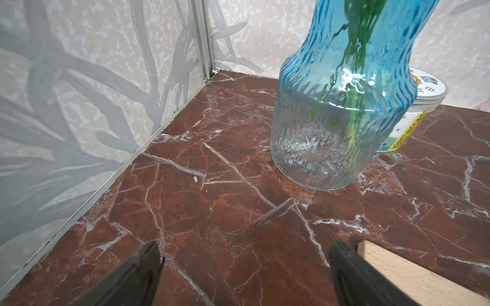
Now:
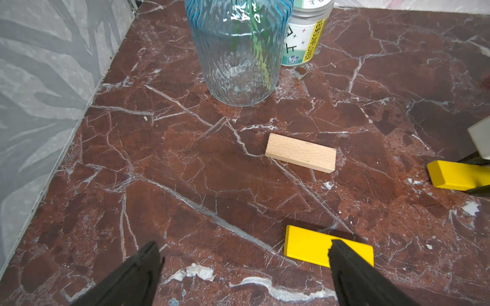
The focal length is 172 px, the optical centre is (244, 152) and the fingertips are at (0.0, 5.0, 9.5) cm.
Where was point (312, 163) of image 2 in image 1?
out of view
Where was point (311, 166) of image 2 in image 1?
out of view
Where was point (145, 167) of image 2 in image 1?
[180, 247]
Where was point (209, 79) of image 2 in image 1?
[276, 148]
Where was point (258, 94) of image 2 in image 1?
[336, 179]
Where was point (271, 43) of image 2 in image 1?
[377, 125]
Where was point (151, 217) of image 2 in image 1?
out of view
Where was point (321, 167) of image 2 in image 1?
out of view
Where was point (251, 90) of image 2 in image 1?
[328, 171]
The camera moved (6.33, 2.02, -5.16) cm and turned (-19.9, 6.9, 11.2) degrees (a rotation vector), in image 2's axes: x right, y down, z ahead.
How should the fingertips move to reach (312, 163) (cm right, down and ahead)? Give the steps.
Same point in image 1: out of view, so can't triangulate
Depth ~ 22.2 cm
Right of the camera = (x - centre x) * depth / focal length = (312 - 244) * 22.2 / 172 = 8.8 cm
Down from the camera = (y - centre y) * depth / focal length = (163 - 152) * 22.2 / 172 = 1.4 cm
Offset = (right, down, depth) - fingertips = (8.8, 1.4, 22.2) - (0.0, 5.0, 9.5) = (8.8, -3.6, 12.7) cm
Between the fingers? no
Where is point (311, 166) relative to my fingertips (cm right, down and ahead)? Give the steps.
Same point in image 1: out of view, so can't triangulate
Depth ~ 22.6 cm
Right of the camera = (x - centre x) * depth / focal length = (311 - 244) * 22.6 / 172 = 8.8 cm
Down from the camera = (y - centre y) * depth / focal length = (166 - 152) * 22.6 / 172 = 1.8 cm
Offset = (right, down, depth) - fingertips = (8.8, 1.8, 22.6) - (0.0, 5.0, 9.5) = (8.8, -3.2, 13.1) cm
Between the fingers? no
